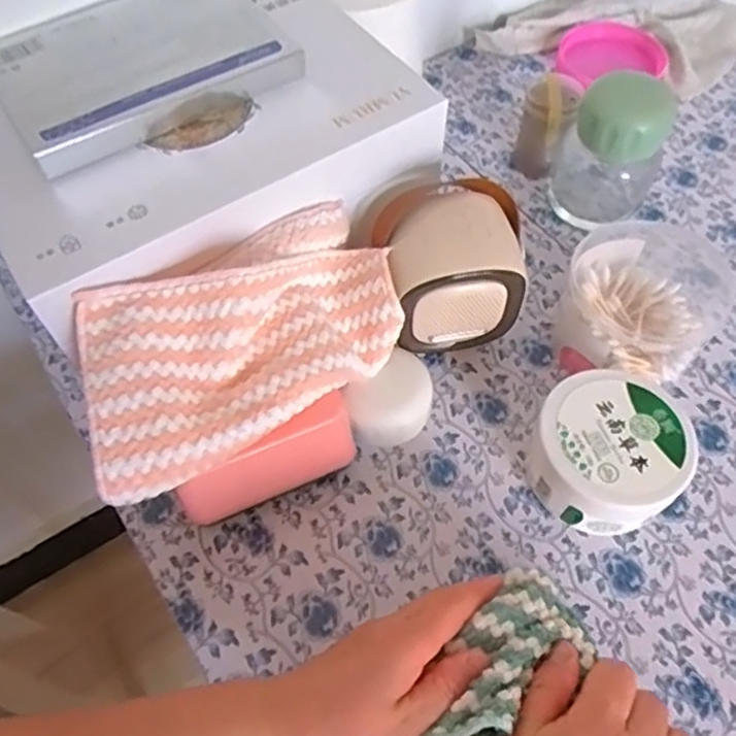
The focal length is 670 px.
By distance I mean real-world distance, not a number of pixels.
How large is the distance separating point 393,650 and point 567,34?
2.093 feet

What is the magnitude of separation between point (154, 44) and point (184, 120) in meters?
0.064

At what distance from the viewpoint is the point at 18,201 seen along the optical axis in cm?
55.5

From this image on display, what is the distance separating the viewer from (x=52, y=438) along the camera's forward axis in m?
0.833

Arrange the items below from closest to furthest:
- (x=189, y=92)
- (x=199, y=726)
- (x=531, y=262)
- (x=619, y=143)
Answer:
(x=199, y=726), (x=189, y=92), (x=619, y=143), (x=531, y=262)

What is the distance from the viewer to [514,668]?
32.6 cm

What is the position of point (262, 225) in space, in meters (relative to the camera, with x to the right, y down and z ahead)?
(-0.067, -0.090, 0.424)

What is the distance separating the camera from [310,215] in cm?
43.4

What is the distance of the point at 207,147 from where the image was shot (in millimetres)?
424

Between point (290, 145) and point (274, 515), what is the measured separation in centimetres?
23.7

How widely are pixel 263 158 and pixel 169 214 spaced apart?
2.70 inches

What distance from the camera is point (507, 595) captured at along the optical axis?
349 mm

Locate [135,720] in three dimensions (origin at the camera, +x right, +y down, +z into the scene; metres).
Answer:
(-0.102, 0.154, 0.294)

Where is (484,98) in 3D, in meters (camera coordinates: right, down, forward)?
(0.116, -0.266, 0.663)

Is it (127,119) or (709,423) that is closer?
(127,119)

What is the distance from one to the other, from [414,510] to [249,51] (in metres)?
0.318

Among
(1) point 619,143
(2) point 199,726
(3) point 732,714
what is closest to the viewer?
(2) point 199,726

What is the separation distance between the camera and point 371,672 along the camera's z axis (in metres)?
0.310

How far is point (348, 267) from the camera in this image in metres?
0.448

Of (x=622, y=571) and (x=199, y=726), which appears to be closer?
(x=199, y=726)

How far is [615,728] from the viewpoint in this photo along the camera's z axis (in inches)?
11.85

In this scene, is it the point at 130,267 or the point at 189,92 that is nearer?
the point at 130,267

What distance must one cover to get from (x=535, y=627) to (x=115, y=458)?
0.234 m
